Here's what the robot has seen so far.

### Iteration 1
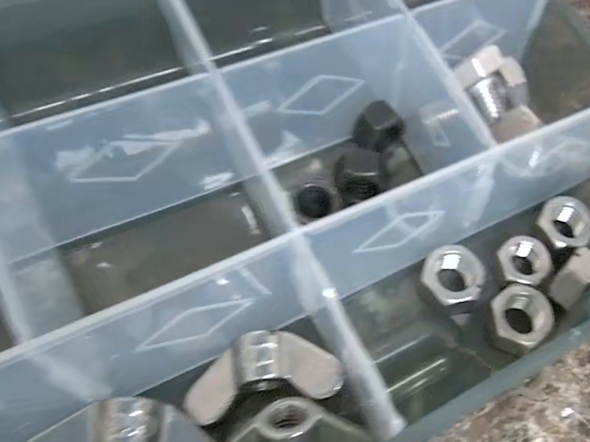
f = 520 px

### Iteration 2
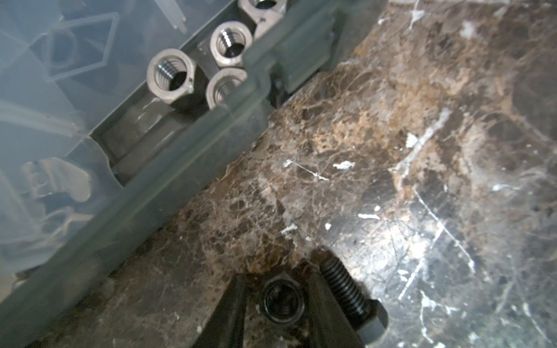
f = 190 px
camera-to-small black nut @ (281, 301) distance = 0.098m
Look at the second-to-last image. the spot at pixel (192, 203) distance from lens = 0.239m
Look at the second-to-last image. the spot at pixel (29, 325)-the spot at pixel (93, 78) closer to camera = the spot at pixel (29, 325)
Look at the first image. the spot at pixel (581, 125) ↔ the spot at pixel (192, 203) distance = 0.157m
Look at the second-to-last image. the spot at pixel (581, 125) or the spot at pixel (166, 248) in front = the spot at pixel (581, 125)
